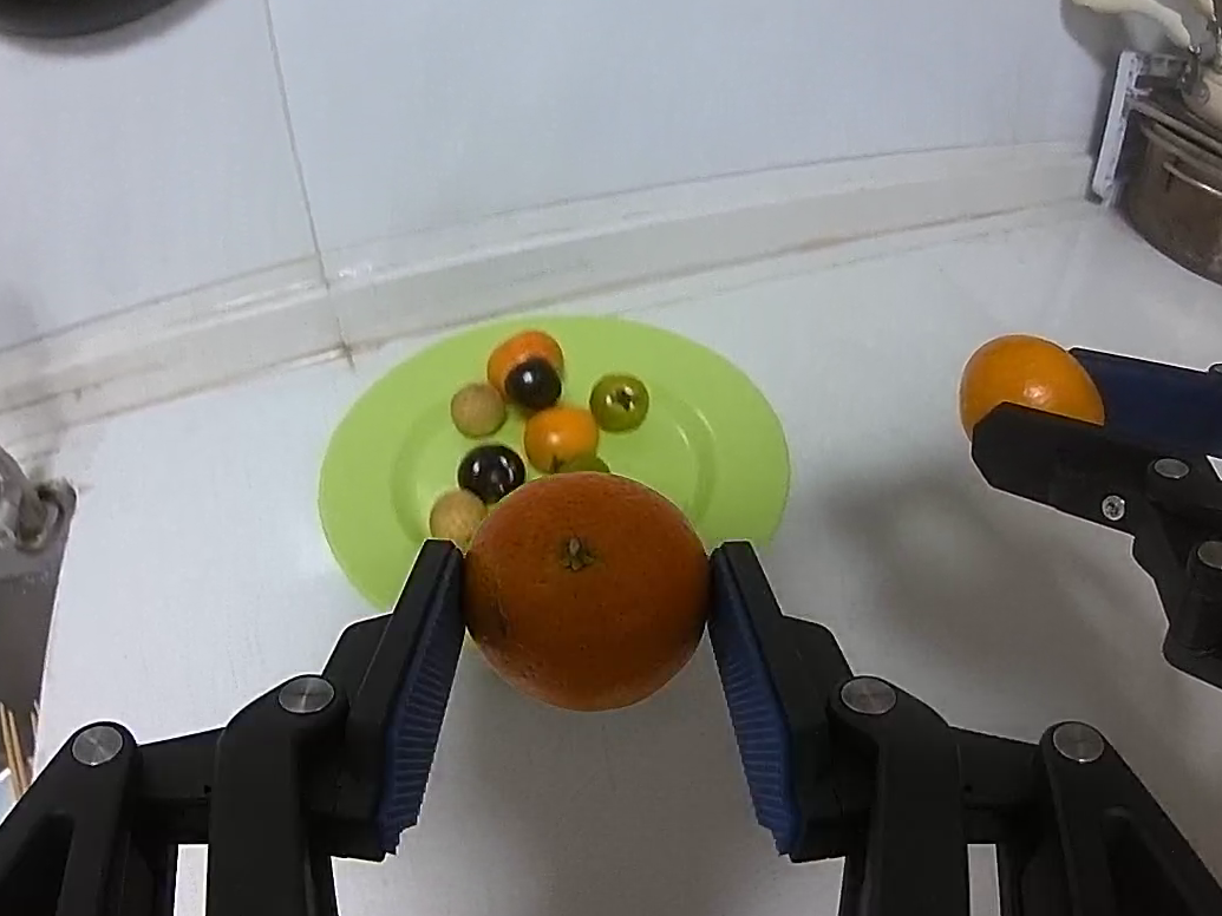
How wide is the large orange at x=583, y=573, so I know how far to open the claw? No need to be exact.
About 0.04 metres
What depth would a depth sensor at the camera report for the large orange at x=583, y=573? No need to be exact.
About 0.10 metres
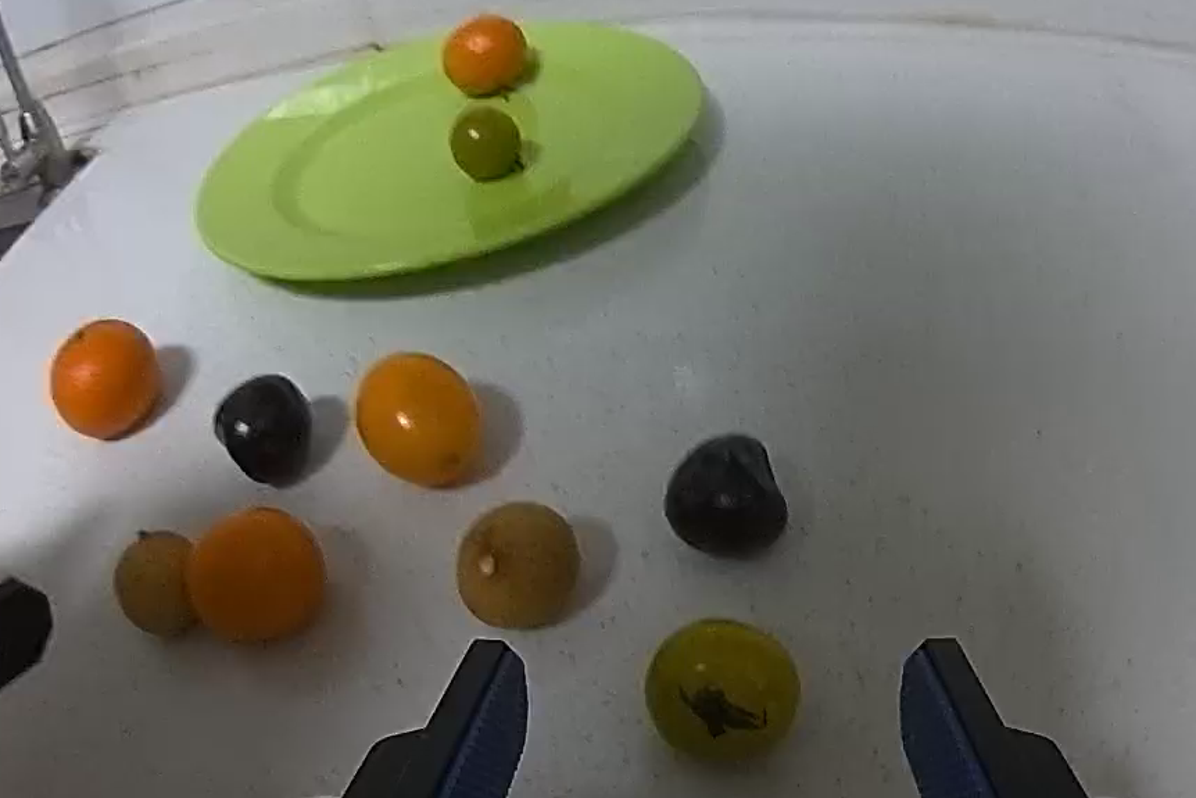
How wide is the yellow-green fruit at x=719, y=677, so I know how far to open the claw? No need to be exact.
About 0.03 metres
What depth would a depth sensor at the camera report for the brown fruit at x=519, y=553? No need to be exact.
About 0.17 metres
